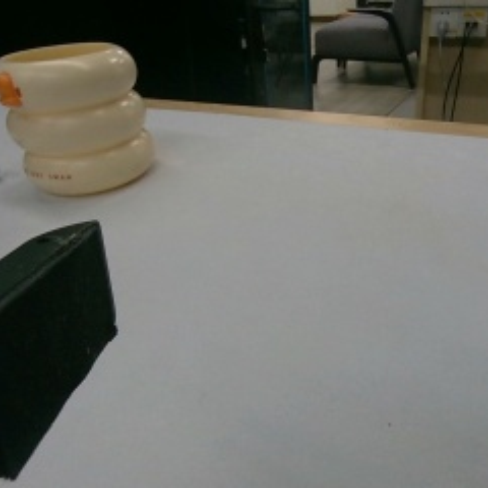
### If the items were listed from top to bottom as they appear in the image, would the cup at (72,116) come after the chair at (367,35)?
yes

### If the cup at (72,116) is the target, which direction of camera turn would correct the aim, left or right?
left

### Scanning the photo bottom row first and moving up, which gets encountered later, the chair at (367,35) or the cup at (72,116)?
the chair

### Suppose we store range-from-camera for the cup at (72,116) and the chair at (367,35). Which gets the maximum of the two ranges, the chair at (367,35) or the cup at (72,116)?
the chair

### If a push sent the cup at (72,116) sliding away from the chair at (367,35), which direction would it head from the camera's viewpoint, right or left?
left

